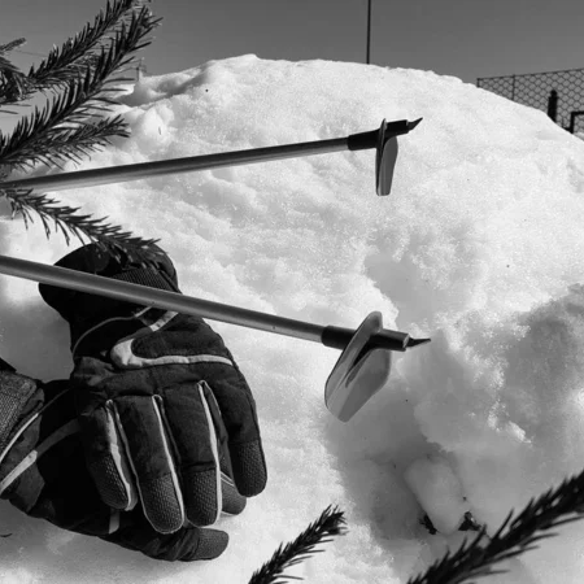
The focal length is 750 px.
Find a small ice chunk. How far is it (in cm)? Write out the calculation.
Pixel: (438, 492)
Edge pixels: (419, 458), (456, 530)
Size in the image = √((456 − 419)² + (530 − 458)²) = 81 px
Real size ≈ 7.4 cm
Depth = focal length × real size ÷ size in the image = 750 × 7.4 ÷ 81 = 68.5 cm
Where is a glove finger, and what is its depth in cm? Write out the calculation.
Pixel: (195, 449)
Edge pixels: (186, 384), (206, 524)
Size in the image = √((206 − 186)² + (524 − 384)²) = 141 px
Real size ≈ 11.7 cm
Depth = focal length × real size ÷ size in the image = 750 × 11.7 ÷ 141 = 62.2 cm
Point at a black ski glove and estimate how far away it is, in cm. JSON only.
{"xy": [18, 453], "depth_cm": 61.8}
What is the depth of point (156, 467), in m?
0.604
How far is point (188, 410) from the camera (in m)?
0.633
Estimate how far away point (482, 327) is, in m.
0.722
